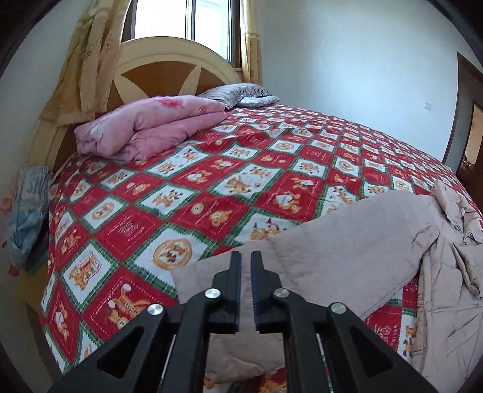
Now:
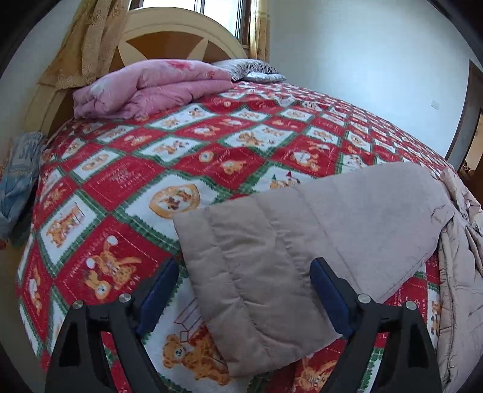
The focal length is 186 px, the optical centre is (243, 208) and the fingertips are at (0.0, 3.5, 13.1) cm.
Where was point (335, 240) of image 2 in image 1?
[301, 285]
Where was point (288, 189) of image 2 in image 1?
[262, 242]
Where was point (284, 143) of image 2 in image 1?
[269, 185]
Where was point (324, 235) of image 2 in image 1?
[290, 282]
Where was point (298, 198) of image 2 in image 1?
[270, 250]
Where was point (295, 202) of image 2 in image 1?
[266, 255]
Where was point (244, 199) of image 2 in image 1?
[224, 255]
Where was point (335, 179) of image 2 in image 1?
[306, 226]
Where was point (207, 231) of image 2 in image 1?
[195, 283]
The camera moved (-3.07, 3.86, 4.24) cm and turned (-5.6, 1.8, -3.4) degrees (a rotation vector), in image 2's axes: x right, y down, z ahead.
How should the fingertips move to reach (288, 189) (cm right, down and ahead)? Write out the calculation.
Same point in image 1: (262, 242)
Lens distortion: small
Without the rotation = (262, 242) rotated by (5.6, -1.8, 3.4) degrees = (254, 224)
Parallax in y = 224 - 189 = 35 px
Pixels from centre = 224 - 208 = 16 px
Depth = (focal length × move down - pixels from centre × move ahead) / parallax = (186 × 3.86 - 16 × 4.24) / 35 = (717.96 - 67.84) / 35 = 650.12 / 35 = 18.6 cm
Right of the camera = (x - centre x) × depth / focal length = (288 - 243) × 18.6 / 186 = 4.5 cm
Down from the camera = (y - centre y) × depth / focal length = (189 - 208) × 18.6 / 186 = -1.9 cm
Offset = (right, down, depth) - fingertips = (4.5, -1.9, 18.6) - (0.0, 3.5, 13.1) = (4.5, -5.4, 5.5) cm
Between the fingers? no
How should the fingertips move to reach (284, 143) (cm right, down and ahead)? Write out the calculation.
Same point in image 1: (269, 185)
Lens distortion: too large to triangulate
Estimated depth ≈ 31.5 cm
Right of the camera ≈ 7.5 cm
Down from the camera ≈ -11.6 cm
Offset = (right, down, depth) - fingertips = (7.5, -11.6, 31.5) - (0.0, 3.5, 13.1) = (7.5, -15.1, 18.4) cm
Between the fingers? no
